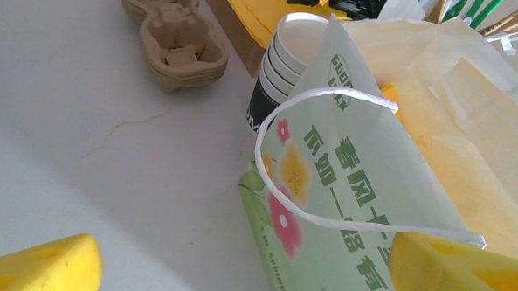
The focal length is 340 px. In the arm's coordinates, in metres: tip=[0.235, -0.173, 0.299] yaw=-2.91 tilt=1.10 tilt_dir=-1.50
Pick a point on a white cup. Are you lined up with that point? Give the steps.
White cup: pixel (300, 34)
Going straight down, the gripper lands: below the image
Gap right in the image: about 0.099 m
Gap up in the image: about 0.260 m
Image right, in the arm's axes = (cos(yaw), sin(yaw)) = (cos(-2.91), sin(-2.91)) = (-0.973, -0.230)
Image up, in the arm's axes = (-sin(yaw), cos(yaw)) = (0.230, -0.973)
Move = gap right * image right + gap up * image up = 0.099 * (-0.973, -0.230) + 0.260 * (0.230, -0.973) = (-0.037, -0.276) m
Target = tip + move = (0.235, -0.173) + (-0.037, -0.276) = (0.198, -0.449) m
Length of the move = sqrt((-0.037)^2 + (-0.276)^2) = 0.278 m
Lined up (within 0.02 m)? 0.278 >= 0.02, so no
